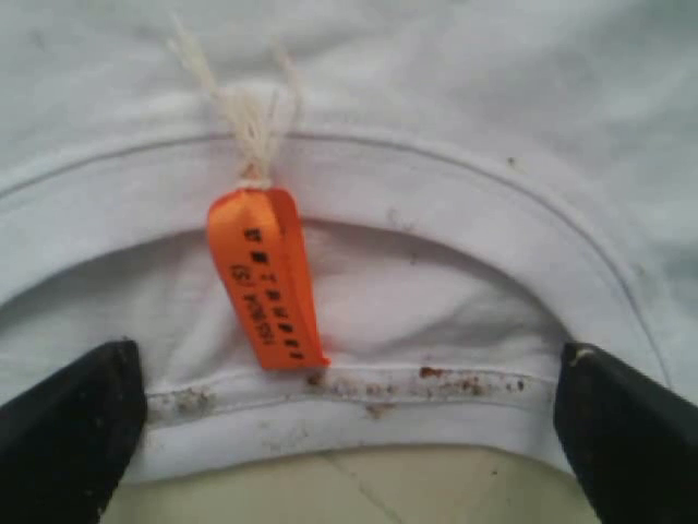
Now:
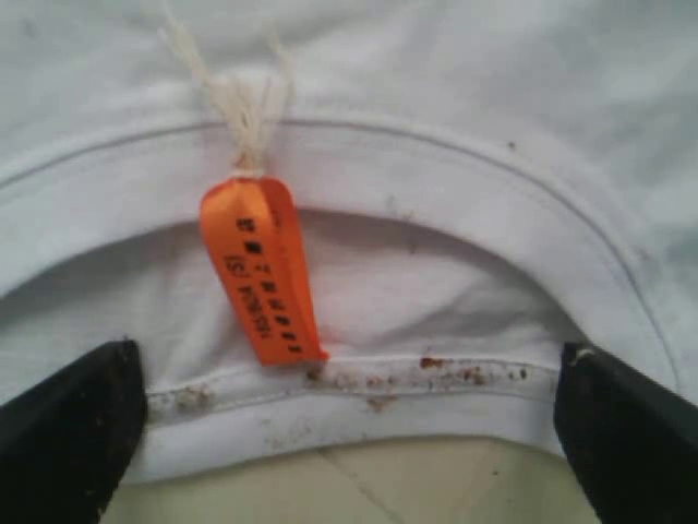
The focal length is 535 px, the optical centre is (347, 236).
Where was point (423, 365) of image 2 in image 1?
[423, 374]
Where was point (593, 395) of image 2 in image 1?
on the gripper
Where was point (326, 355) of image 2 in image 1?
[327, 362]
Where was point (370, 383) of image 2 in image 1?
[369, 391]
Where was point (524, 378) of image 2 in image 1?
[521, 389]
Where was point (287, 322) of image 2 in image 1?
[290, 329]
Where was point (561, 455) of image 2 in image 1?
[558, 462]
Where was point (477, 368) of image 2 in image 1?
[475, 378]
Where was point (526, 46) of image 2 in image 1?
[526, 65]
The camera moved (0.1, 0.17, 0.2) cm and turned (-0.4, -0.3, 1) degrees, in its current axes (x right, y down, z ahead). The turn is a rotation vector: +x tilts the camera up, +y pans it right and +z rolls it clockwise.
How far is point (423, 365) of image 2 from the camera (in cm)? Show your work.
Same point in image 1: (423, 374)
Lens distortion: small
With the camera's turn undone = (423, 374) rotated by (0.4, 0.3, -1) degrees = (428, 369)
Shift in x = 428 - 423 = 5 px, too small to triangulate
Depth by eye ~ 13.2 cm
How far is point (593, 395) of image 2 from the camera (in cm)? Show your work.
Same point in image 1: it moves with the camera, so can't triangulate
Depth by eye ~ 10.3 cm
